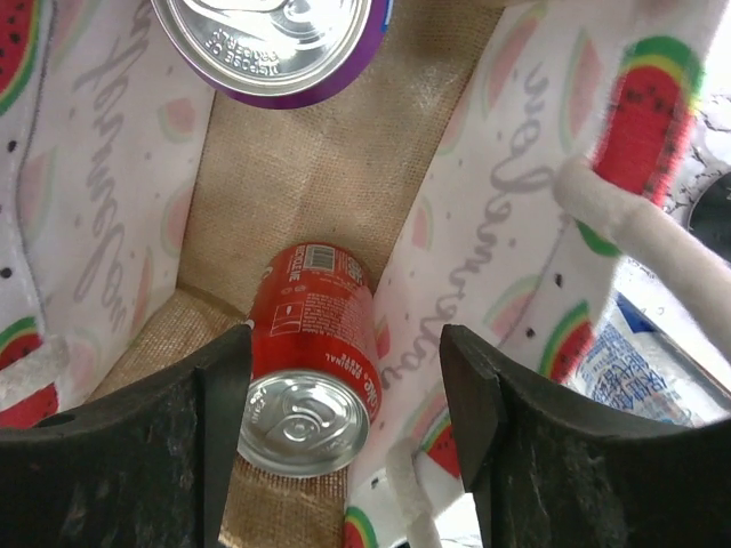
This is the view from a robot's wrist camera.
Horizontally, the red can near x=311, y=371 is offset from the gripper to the left.
